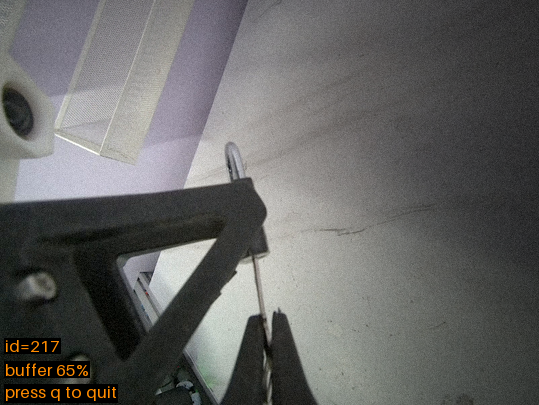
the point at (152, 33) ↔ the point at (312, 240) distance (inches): 13.5
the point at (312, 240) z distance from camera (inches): 11.2
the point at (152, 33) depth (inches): 12.1
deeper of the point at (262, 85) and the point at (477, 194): point at (262, 85)
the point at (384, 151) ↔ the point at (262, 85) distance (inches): 10.3
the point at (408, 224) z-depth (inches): 8.8
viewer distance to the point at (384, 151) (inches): 9.9
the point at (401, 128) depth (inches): 9.7
